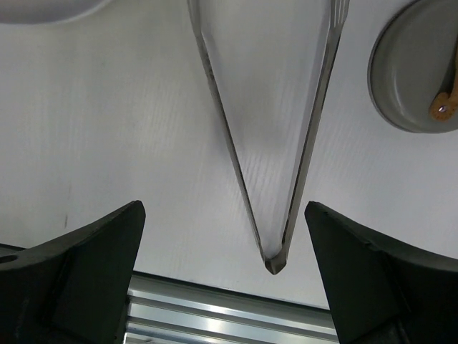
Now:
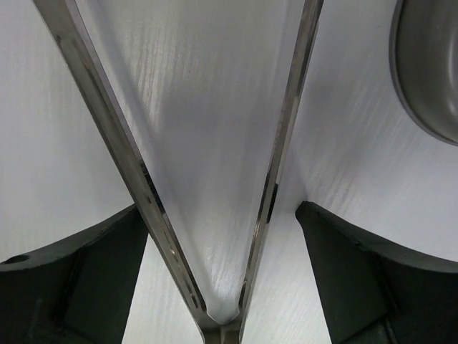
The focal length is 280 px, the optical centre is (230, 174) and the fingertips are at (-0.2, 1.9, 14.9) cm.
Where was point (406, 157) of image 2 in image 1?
[381, 141]
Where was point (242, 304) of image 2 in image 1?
[285, 242]
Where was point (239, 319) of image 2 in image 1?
[282, 253]
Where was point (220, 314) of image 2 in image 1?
[269, 249]
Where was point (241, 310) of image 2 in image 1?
[283, 246]
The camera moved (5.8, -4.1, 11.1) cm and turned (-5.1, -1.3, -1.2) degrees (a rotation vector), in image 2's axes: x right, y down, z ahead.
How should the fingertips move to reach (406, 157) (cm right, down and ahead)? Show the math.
Match in image 1: (381, 141)
Lens distortion: small
Without the rotation = (381, 141) rotated by (5.1, 1.3, 1.2) degrees = (392, 118)
Disparity in y = 118 - 157 = -39 px
Pixels from centre = 118 - 174 = -56 px
Depth = (focal length × move down - pixels from centre × move ahead) / disparity = (280 × (-4.1) - (-56) × 11.1) / (-39) = (-1148 - (-621.6)) / (-39) = -526.4 / (-39) = 13.5 cm
Right of the camera = (x - centre x) × depth / focal length = (406 - 230) × 13.5 / 280 = 8.5 cm
Down from the camera = (y - centre y) × depth / focal length = (157 - 174) × 13.5 / 280 = -0.8 cm
Offset = (right, down, depth) - fingertips = (8.5, -0.8, 13.5) - (-0.2, 1.9, 14.9) = (8.7, -2.7, -1.4) cm
Between the fingers? no
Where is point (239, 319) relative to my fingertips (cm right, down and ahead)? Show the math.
Match in image 1: (282, 253)
Lens distortion: small
Without the rotation = (282, 253) rotated by (5.1, 1.3, 1.2) degrees = (286, 228)
Disparity in y = 228 - 319 = -91 px
Pixels from centre = 228 - 174 = 54 px
Depth = (focal length × move down - pixels from centre × move ahead) / disparity = (280 × (-4.1) - 54 × 11.1) / (-91) = (-1148 - 599.4) / (-91) = -1747.4 / (-91) = 19.2 cm
Right of the camera = (x - centre x) × depth / focal length = (239 - 230) × 19.2 / 280 = 0.6 cm
Down from the camera = (y - centre y) × depth / focal length = (319 - 174) × 19.2 / 280 = 9.9 cm
Offset = (right, down, depth) - fingertips = (0.6, 9.9, 19.2) - (-0.2, 1.9, 14.9) = (0.8, 8.0, 4.3) cm
Between the fingers? no
